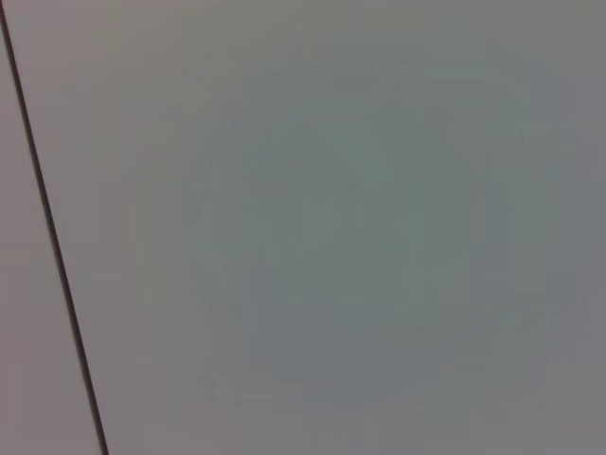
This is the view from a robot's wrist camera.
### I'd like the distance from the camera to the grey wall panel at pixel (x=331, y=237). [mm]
In this image, the depth of the grey wall panel at pixel (x=331, y=237) is roughly 354 mm.

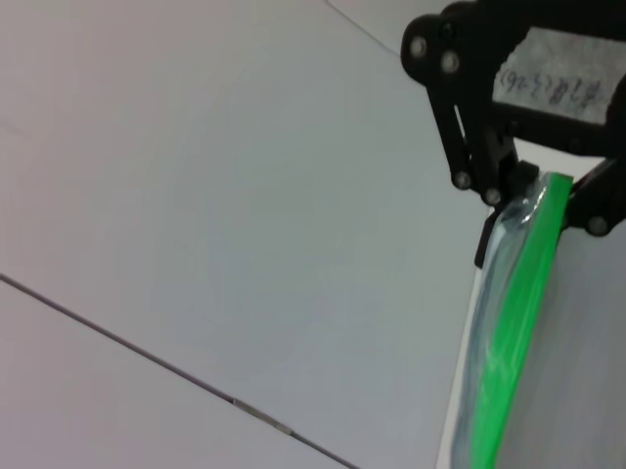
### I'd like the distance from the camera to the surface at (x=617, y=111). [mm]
In this image, the depth of the surface at (x=617, y=111) is roughly 131 mm.

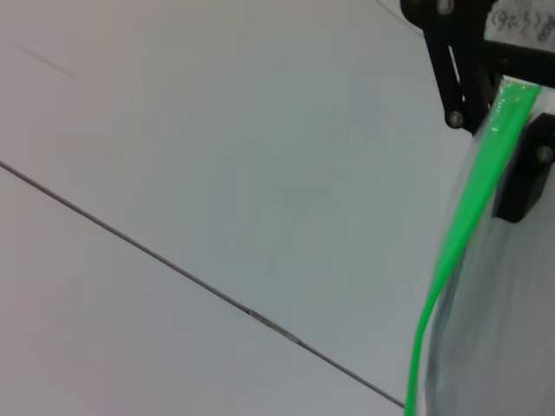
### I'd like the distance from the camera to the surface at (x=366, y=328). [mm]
In this image, the depth of the surface at (x=366, y=328) is roughly 435 mm.

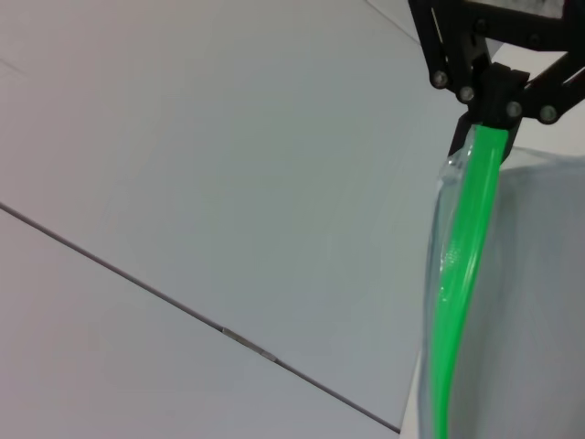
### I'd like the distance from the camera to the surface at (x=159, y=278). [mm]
In this image, the depth of the surface at (x=159, y=278) is roughly 387 mm.

